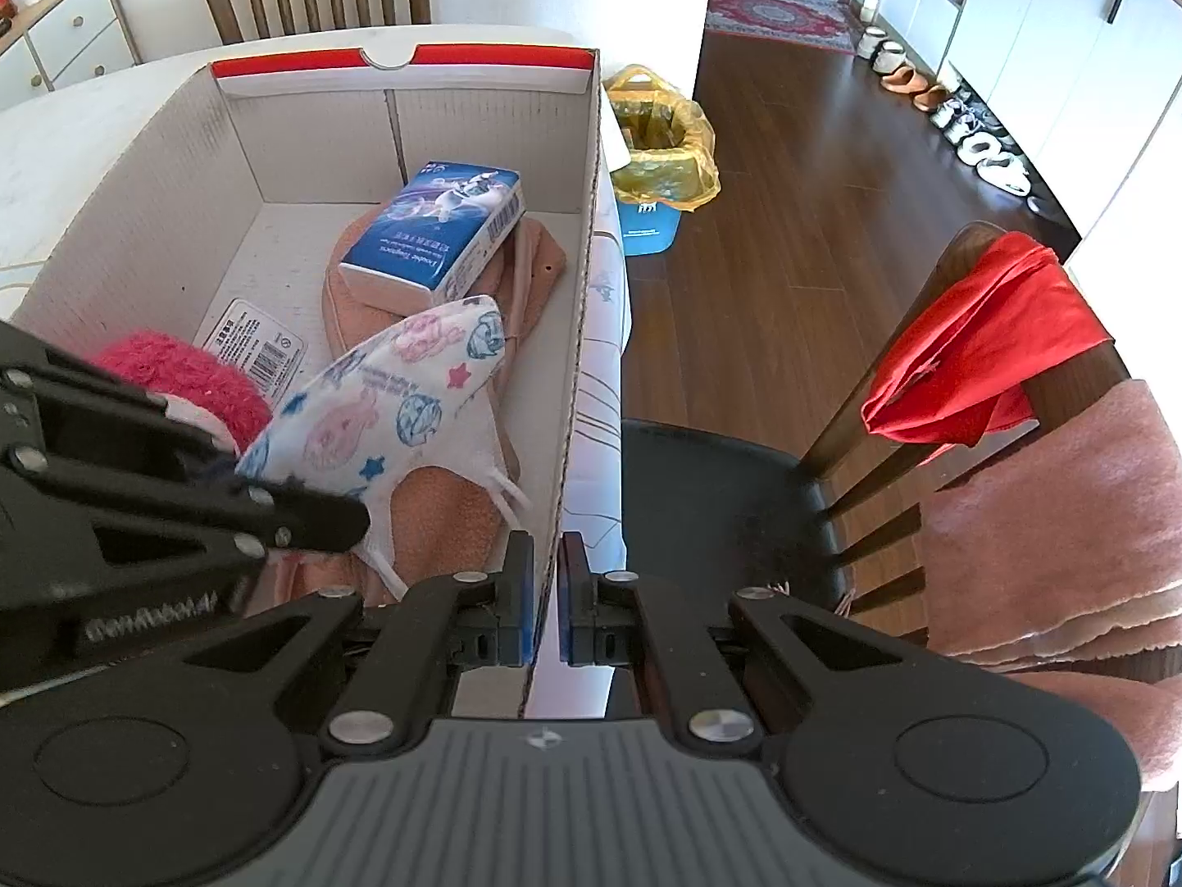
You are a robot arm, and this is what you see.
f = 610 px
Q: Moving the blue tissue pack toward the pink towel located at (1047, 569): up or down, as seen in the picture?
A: Down
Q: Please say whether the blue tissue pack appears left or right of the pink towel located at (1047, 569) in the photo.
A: Left
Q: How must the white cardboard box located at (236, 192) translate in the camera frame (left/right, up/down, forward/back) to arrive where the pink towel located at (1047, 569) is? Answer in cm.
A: Right by 47.7 cm / down by 22.1 cm / back by 4.5 cm
